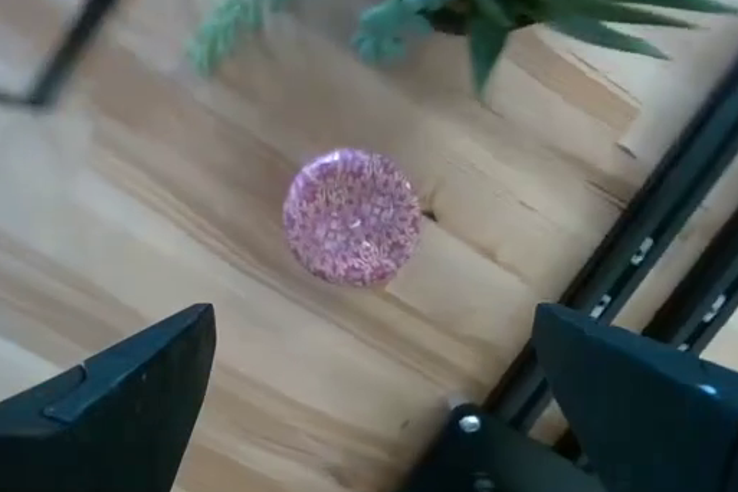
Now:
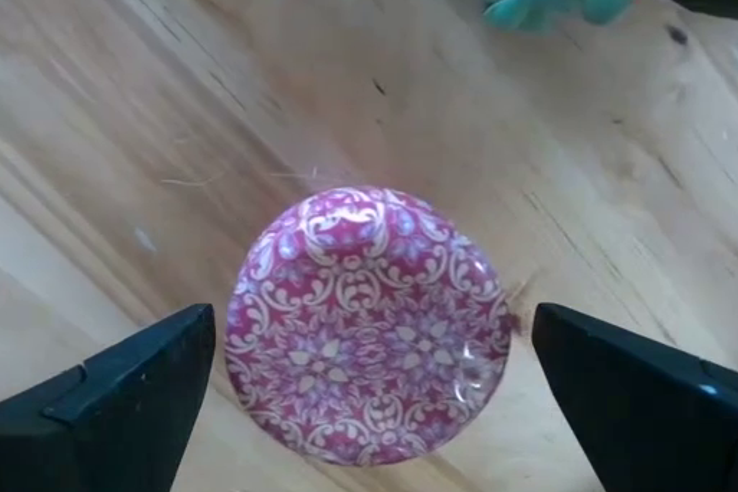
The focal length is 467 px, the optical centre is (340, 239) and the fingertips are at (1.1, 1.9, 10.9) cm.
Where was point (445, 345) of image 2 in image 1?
[385, 208]
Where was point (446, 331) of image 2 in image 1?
[383, 200]
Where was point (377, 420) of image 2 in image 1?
[367, 256]
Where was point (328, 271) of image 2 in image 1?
[321, 187]
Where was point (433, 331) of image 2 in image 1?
[378, 202]
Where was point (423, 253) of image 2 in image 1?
[360, 167]
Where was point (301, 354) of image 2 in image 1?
[321, 230]
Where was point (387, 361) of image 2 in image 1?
[362, 224]
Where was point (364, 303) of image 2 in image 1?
[342, 198]
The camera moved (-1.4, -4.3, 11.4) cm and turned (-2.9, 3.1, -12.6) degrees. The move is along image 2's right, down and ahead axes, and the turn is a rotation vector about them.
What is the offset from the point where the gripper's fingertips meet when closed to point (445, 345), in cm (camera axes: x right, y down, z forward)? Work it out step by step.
In image 1: (385, 208)
Lens distortion: small
Without the rotation = (385, 208) rotated by (2.9, -3.1, 12.6) degrees = (368, 192)
Parallax in y = 192 - 345 = -153 px
Pixels from centre = 192 - 239 = -47 px
Depth = (focal length * move down - pixels from centre * move ahead) / parallax = (467 * (-4.3) - (-47) * 11.4) / (-153) = (-2008.1 - (-535.8)) / (-153) = -1472.3 / (-153) = 9.6 cm
Right of the camera = (x - centre x) * depth / focal length = (445 - 340) * 9.6 / 467 = 2.2 cm
Down from the camera = (y - centre y) * depth / focal length = (345 - 239) * 9.6 / 467 = 2.2 cm
Offset = (right, down, depth) - fingertips = (2.2, 2.2, 9.6) - (1.1, 1.9, 10.9) = (1.1, 0.3, -1.3) cm
Is that point where the fingertips would close? yes
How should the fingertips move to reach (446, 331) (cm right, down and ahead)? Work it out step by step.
In image 1: (383, 200)
Lens distortion: small
Without the rotation = (383, 200) rotated by (2.9, -3.1, 12.6) degrees = (368, 184)
Parallax in y = 184 - 331 = -147 px
Pixels from centre = 184 - 239 = -55 px
Depth = (focal length * move down - pixels from centre * move ahead) / parallax = (467 * (-4.3) - (-55) * 11.4) / (-147) = (-2008.1 - (-627)) / (-147) = -1381.1 / (-147) = 9.4 cm
Right of the camera = (x - centre x) * depth / focal length = (446 - 340) * 9.4 / 467 = 2.1 cm
Down from the camera = (y - centre y) * depth / focal length = (331 - 239) * 9.4 / 467 = 1.9 cm
Offset = (right, down, depth) - fingertips = (2.1, 1.9, 9.4) - (1.1, 1.9, 10.9) = (1.0, 0.0, -1.5) cm
Is that point where the fingertips would close? yes
